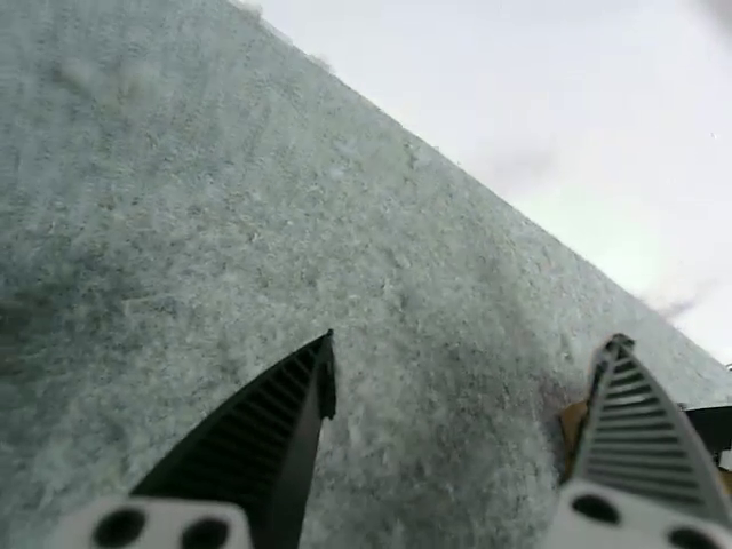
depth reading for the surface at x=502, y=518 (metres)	0.257
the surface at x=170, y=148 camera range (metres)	0.257
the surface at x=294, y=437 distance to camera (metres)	0.098
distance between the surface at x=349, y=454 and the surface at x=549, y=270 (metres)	0.298
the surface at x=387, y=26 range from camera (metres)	0.379
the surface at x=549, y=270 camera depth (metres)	0.455
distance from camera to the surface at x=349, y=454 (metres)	0.222
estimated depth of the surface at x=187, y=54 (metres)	0.307
